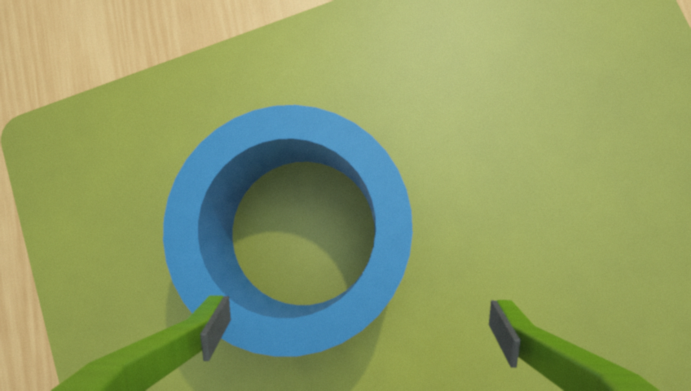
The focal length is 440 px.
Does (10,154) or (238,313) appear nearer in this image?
(238,313)

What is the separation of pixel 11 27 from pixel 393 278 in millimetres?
268

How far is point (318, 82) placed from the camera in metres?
0.244

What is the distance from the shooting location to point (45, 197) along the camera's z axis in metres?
0.244

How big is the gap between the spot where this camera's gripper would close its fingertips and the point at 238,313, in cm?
5.8

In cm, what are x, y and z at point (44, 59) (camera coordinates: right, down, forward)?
(-17.5, -7.9, 25.6)

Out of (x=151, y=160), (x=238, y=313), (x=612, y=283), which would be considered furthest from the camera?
(x=151, y=160)

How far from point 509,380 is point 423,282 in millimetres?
63

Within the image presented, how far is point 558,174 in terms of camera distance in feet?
0.755

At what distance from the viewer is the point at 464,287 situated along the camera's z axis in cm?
22.5

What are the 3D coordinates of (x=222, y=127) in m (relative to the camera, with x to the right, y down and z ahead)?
(-0.054, -0.030, 0.193)

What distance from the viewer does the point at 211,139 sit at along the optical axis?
19.3 centimetres

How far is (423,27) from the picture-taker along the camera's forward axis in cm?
24.5

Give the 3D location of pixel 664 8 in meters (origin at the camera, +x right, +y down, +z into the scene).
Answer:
(0.173, -0.102, 0.239)

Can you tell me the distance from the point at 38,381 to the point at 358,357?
16.9 centimetres

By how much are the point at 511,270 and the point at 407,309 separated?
0.057 meters

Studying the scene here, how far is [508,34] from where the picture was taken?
0.242m

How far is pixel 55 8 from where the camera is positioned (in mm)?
260

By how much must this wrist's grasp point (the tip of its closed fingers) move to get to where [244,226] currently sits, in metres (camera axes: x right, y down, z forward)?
(-0.059, -0.023, 0.082)

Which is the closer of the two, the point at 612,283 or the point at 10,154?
the point at 612,283

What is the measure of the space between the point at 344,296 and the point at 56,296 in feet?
0.540

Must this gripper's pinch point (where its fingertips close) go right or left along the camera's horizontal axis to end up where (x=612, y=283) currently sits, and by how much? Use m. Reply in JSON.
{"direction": "right", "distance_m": 0.130}

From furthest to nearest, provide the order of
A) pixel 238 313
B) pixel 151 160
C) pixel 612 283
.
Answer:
pixel 151 160, pixel 612 283, pixel 238 313

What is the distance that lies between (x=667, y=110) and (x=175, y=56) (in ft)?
0.885

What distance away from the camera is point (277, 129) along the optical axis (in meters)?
0.192
